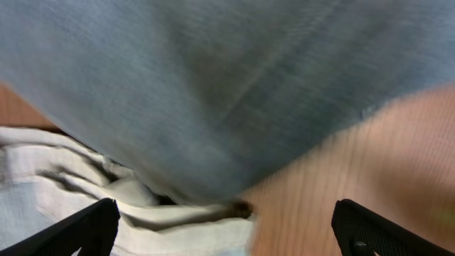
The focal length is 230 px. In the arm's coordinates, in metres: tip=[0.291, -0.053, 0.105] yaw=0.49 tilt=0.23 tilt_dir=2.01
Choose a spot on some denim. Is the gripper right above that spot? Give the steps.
Denim: at (201, 87)
Spot straight below the gripper: (224, 140)
Gap right in the picture ≈ -0.020 m
Gap up in the picture ≈ 0.047 m
Picture right, in the arm's axes = (cos(yaw), sin(yaw)) = (cos(0.49), sin(0.49)) = (0.882, 0.471)
Picture up, in the arm's axes = (-sin(yaw), cos(yaw)) = (-0.471, 0.882)
Move = gap right * picture right + gap up * picture up = -0.020 * (0.882, 0.471) + 0.047 * (-0.471, 0.882) = (-0.040, 0.032) m
Target = tip + move = (0.291, -0.053) + (-0.040, 0.032) = (0.251, -0.021) m
Distance to move = sqrt((-0.040)^2 + 0.032^2) = 0.051 m
Lined up (within 0.02 m)? 0.051 >= 0.02, so no
